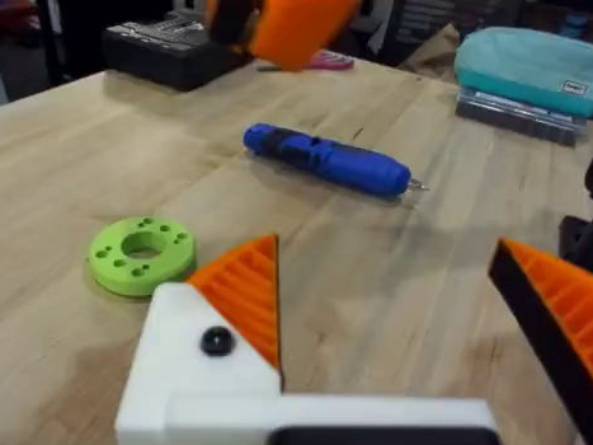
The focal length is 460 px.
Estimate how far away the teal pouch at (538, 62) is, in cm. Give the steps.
True span ≈ 11.5 cm
Edges: (528, 103), (546, 33)
Apparent span = √((546 - 528)² + (103 - 33)²) = 72 px
Distance = focal length × true span / apparent span = 460 × 11.5 / 72 = 73.5 cm
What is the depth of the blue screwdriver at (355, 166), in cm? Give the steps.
True span ≈ 23.3 cm
Edges: (245, 132), (426, 189)
Apparent span = √((426 - 245)² + (189 - 132)²) = 190 px
Distance = focal length × true span / apparent span = 460 × 23.3 / 190 = 56.4 cm
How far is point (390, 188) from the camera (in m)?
0.517
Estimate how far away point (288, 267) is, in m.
0.426
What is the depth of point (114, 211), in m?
0.462
